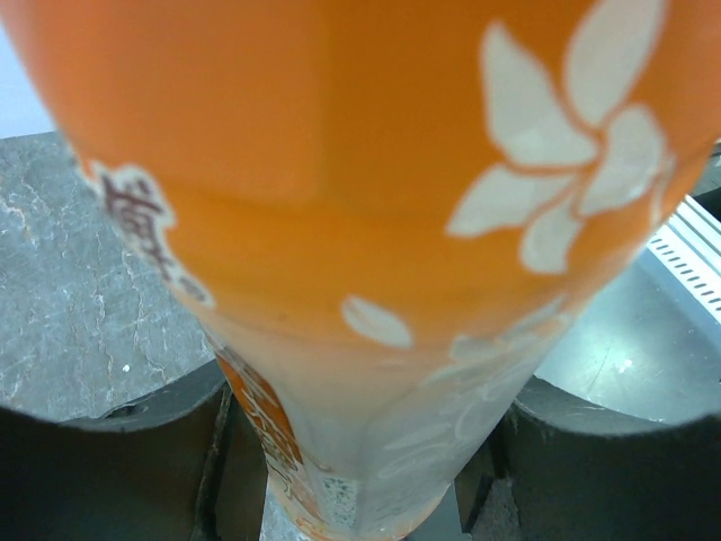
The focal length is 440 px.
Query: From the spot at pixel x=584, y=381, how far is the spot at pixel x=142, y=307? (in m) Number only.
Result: 0.474
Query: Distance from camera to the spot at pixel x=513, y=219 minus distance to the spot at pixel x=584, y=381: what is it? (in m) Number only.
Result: -0.395
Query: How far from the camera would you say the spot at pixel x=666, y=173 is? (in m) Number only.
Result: 0.047
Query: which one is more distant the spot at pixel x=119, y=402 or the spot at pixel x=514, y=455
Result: spot at pixel x=119, y=402
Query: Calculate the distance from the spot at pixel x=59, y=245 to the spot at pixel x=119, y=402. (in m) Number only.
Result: 0.247
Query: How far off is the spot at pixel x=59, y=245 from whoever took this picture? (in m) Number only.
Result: 0.540
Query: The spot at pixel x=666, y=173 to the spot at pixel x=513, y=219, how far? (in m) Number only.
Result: 0.018
